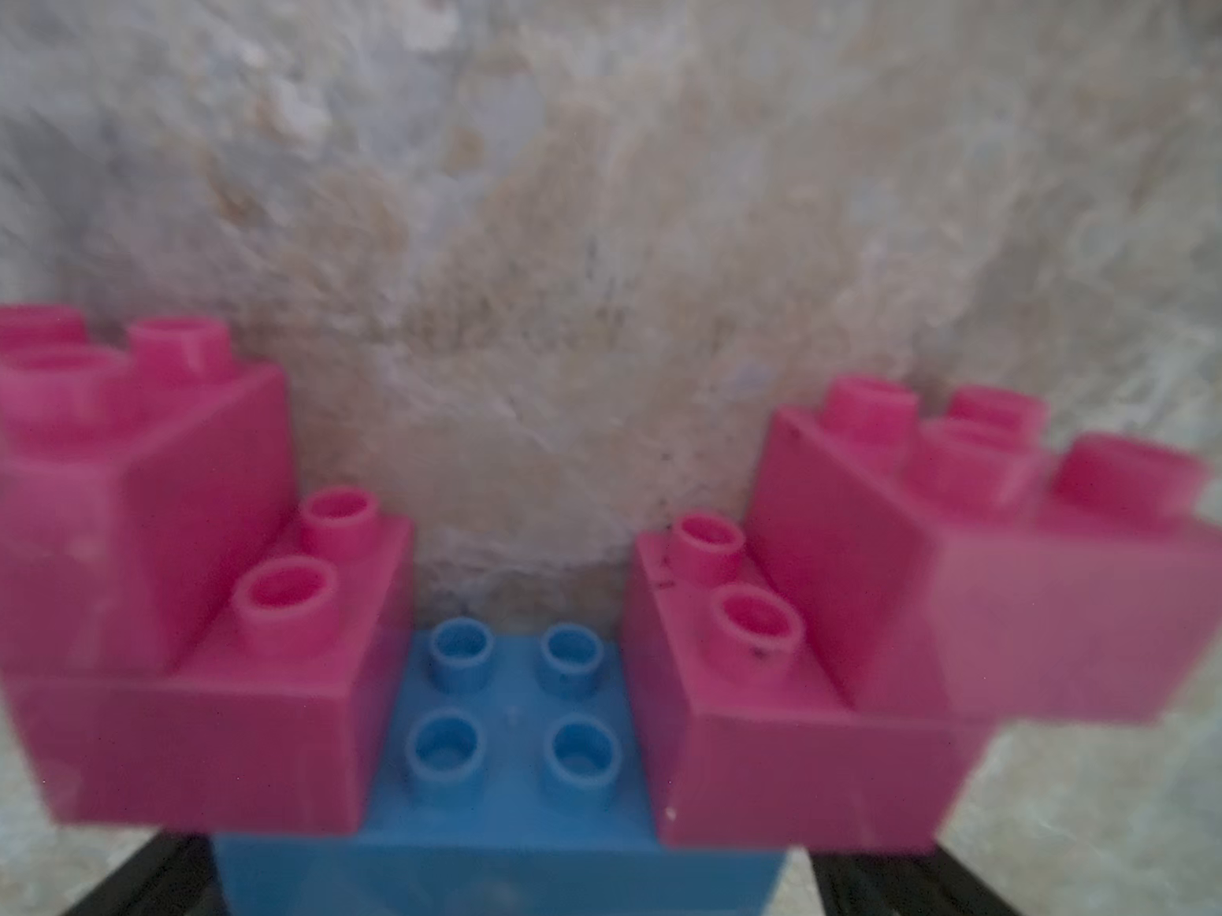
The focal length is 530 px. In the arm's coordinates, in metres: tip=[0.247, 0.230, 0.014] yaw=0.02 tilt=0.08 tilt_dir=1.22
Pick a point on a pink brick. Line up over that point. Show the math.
Pink brick: pixel (770, 769)
Going straight down, the gripper lands at: (554, 760)
Gap right in the image ≈ 0.021 m
Gap up in the image ≈ 0.037 m
Image right, in the arm's axes = (cos(yaw), sin(yaw)) = (cos(0.02), sin(0.02)) = (1.000, 0.020)
Image up, in the arm's axes = (-sin(yaw), cos(yaw)) = (-0.020, 1.000)
Move = gap right × image right + gap up × image up = 0.021 × (1.000, 0.020) + 0.037 × (-0.020, 1.000) = (0.020, 0.037) m
Target = tip + move = (0.247, 0.230) + (0.020, 0.037) = (0.267, 0.267) m
Distance to move = √(0.020² + 0.037²) = 0.042 m
Lined up before the move (within 0.02 m)? 0.042 ≥ 0.02, so no
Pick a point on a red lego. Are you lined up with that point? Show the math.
Red lego: pixel (240, 743)
Going straight down, the gripper lands at: (554, 760)
Gap right in the image ≈ -0.032 m
Gap up in the image ≈ 0.041 m
Image right, in the arm's axes = (cos(yaw), sin(yaw)) = (cos(0.02), sin(0.02)) = (1.000, 0.020)
Image up, in the arm's axes = (-sin(yaw), cos(yaw)) = (-0.020, 1.000)
Move = gap right × image right + gap up × image up = -0.032 × (1.000, 0.020) + 0.041 × (-0.020, 1.000) = (-0.033, 0.040) m
Target = tip + move = (0.247, 0.230) + (-0.033, 0.040) = (0.214, 0.270) m
Distance to move = √((-0.033)² + 0.040²) = 0.052 m
Lined up (within 0.02 m)? 0.052 ≥ 0.02, so no
